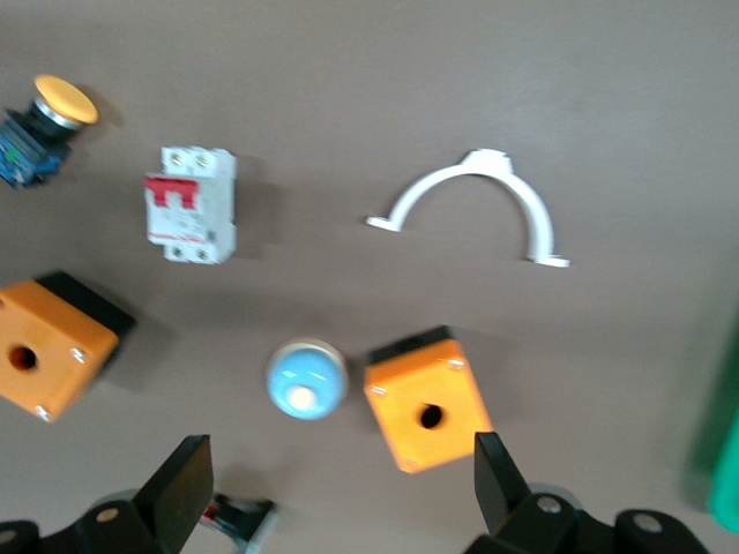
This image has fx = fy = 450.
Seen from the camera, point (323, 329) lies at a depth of 37 cm.
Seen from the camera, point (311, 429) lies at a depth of 40 cm.
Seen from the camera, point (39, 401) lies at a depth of 32 cm.
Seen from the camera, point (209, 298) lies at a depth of 37 cm.
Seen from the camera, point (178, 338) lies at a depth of 38 cm.
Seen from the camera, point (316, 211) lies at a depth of 35 cm.
